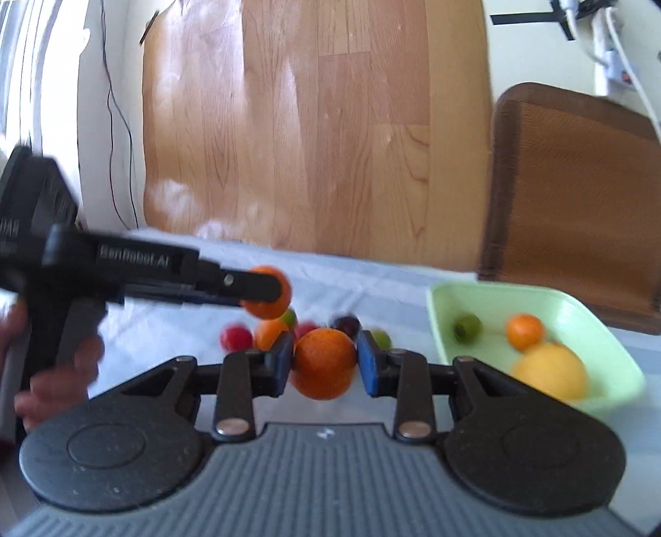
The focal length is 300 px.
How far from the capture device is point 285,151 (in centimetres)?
50.2

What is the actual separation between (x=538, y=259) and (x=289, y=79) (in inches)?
19.20

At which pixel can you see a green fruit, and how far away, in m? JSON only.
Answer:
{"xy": [467, 327], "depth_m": 0.258}

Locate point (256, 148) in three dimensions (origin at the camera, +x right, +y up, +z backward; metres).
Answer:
(-0.134, 0.218, -0.523)

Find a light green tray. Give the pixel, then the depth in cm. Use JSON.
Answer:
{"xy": [455, 296], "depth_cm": 28.1}

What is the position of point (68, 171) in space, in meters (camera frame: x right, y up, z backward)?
(-0.722, 0.268, -0.595)

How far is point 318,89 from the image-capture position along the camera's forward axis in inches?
17.29

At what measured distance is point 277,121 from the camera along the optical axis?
0.488m

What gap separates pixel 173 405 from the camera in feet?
0.196

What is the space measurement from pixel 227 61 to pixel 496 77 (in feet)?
1.549

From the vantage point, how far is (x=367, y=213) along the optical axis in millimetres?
484

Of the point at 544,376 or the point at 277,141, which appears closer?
the point at 544,376

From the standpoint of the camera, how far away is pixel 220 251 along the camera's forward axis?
1.717ft

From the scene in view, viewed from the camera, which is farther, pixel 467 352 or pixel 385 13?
pixel 385 13

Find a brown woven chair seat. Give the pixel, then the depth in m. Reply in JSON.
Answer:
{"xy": [571, 198], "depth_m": 0.328}

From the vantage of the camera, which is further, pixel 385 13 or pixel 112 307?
pixel 385 13

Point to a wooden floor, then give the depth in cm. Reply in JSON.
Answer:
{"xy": [310, 124], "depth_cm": 46.7}

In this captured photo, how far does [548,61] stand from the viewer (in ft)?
0.926

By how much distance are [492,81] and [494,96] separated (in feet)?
0.078

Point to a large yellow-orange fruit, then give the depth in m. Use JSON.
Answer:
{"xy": [550, 372], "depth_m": 0.148}

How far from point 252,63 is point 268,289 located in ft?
1.646

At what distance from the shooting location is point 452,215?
1.407 ft
